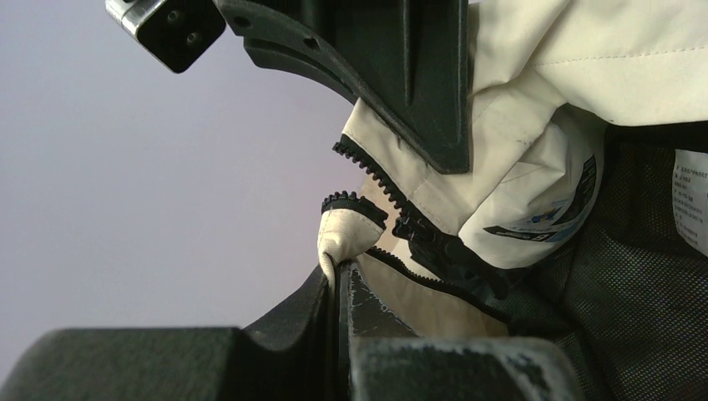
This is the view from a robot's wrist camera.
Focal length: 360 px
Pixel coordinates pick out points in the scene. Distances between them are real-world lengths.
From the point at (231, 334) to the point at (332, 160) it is eight hundred forty millimetres.
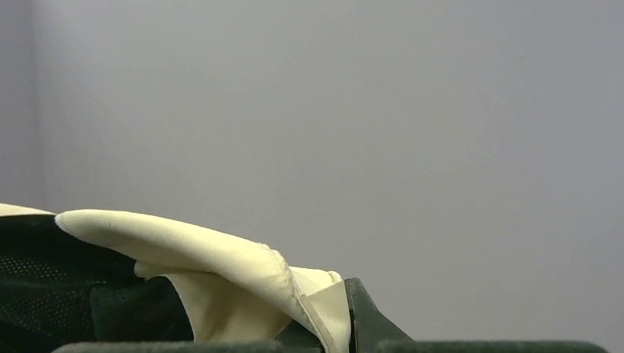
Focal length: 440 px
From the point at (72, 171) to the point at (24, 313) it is eight hundred eight millimetres.
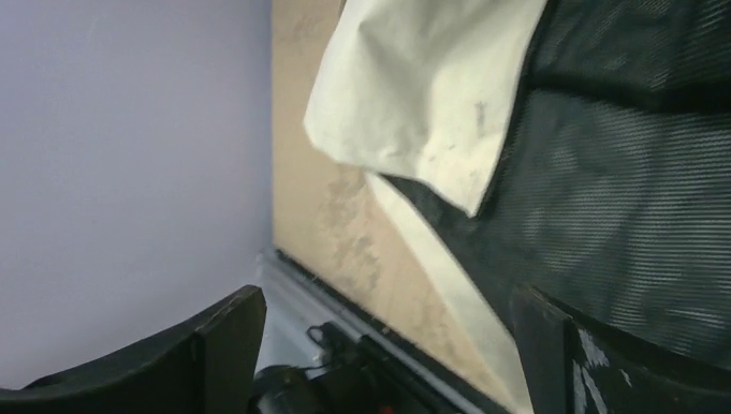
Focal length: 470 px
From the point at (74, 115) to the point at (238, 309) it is five hundred fifteen millimetres.
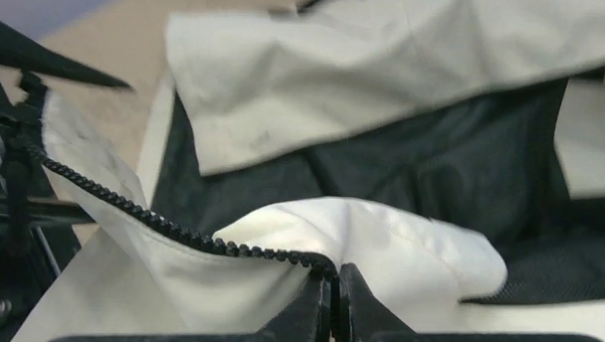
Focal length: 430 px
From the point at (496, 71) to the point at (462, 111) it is fifty-seven millimetres.
